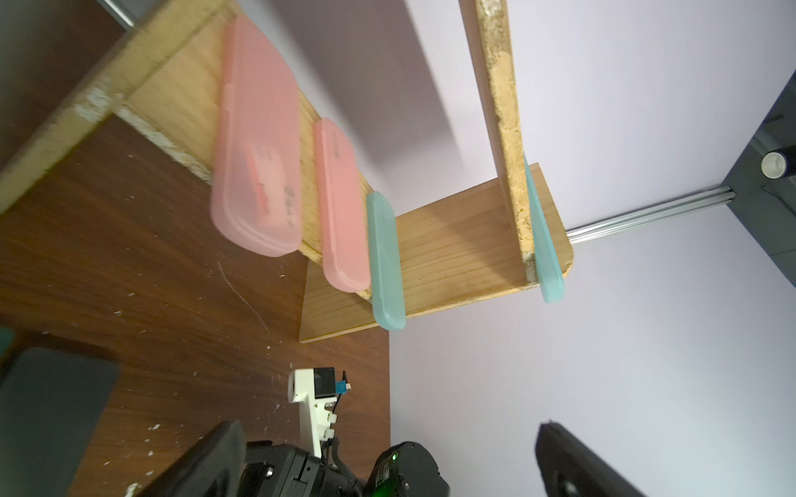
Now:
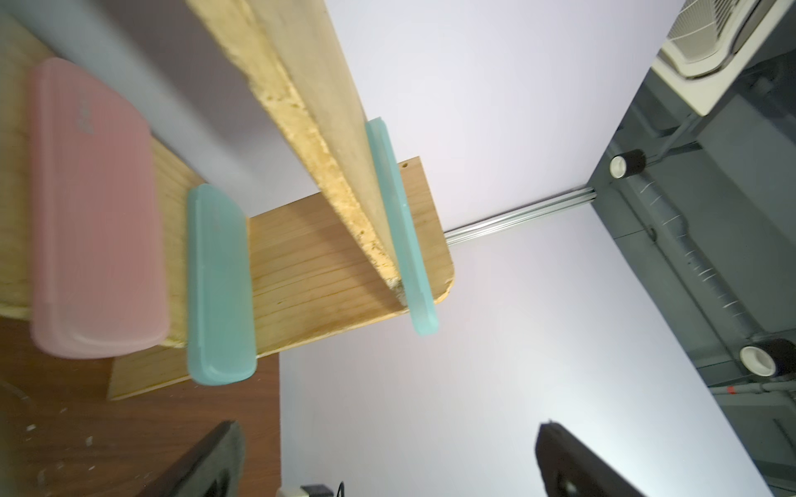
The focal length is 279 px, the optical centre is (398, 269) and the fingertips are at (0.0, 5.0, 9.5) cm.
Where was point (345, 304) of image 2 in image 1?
[473, 280]
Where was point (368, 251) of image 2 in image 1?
[519, 225]
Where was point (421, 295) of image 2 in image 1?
[553, 264]
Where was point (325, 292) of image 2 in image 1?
[456, 271]
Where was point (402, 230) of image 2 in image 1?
[537, 215]
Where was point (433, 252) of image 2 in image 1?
[555, 238]
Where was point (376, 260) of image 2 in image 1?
[522, 233]
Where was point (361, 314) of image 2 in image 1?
[488, 288]
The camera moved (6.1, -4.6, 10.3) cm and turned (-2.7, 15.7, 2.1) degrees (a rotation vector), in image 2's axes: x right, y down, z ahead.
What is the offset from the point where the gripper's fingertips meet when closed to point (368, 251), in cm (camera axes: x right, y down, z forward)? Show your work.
In image 1: (519, 225)
Lens distortion: small
Without the rotation = (519, 225) rotated by (2.7, -15.7, -2.1) degrees = (435, 212)
Parallax in x = 435 − 368 = 67 px
Pixels from centre = 435 − 398 = 37 px
Depth = (focal length × move right − pixels from centre × move ahead) / parallax = (279 × 6.1 − 37 × 10.3) / 67 = (1701.9 − 381.1) / 67 = 1320.8 / 67 = 19.7 cm
Right of the camera = (x − centre x) × depth / focal length = (368 − 398) × 19.7 / 279 = -2.1 cm
Down from the camera = (y − centre y) × depth / focal length = (251 − 269) × 19.7 / 279 = -1.3 cm
Offset = (right, down, depth) − fingertips = (-2.1, -1.3, 19.7) − (0.0, 5.0, 9.5) = (-2.1, -6.3, 10.2) cm
If I closed now, would that point be between the fingertips? no
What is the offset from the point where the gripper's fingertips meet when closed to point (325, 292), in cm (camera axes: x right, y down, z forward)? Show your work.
In image 1: (456, 271)
Lens distortion: small
Without the rotation = (456, 271) rotated by (2.7, -15.7, -2.1) degrees = (379, 257)
Parallax in x = 379 − 325 = 54 px
Pixels from centre = 379 − 398 = -19 px
Depth = (focal length × move right − pixels from centre × move ahead) / parallax = (279 × 6.1 − (-19) × 10.3) / 54 = (1701.9 − (-195.7)) / 54 = 1897.6 / 54 = 35.1 cm
Right of the camera ≈ -9.2 cm
Down from the camera ≈ 2.7 cm
Offset = (right, down, depth) − fingertips = (-9.2, 2.7, 35.1) − (0.0, 5.0, 9.5) = (-9.2, -2.3, 25.6) cm
If I closed now, would that point be between the fingertips? no
